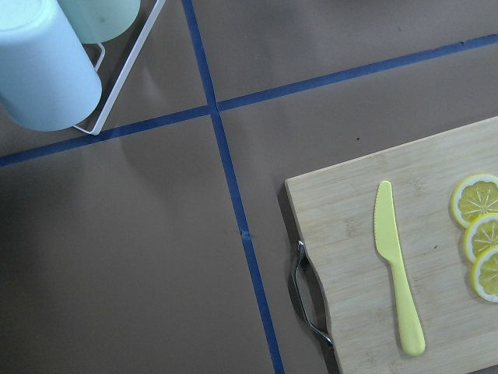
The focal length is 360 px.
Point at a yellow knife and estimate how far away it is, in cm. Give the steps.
Location: (412, 339)
Edges: (377, 189), (413, 355)
Size in the image = √((413 − 377)² + (355 − 189)²) = 170 px
Real size ≈ 16.9 cm
Distance from the camera = focal length × real size / size in the image = 360 × 16.9 / 170 = 35.8 cm
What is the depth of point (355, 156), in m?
0.372
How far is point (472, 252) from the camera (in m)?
0.358
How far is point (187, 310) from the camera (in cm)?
37.2
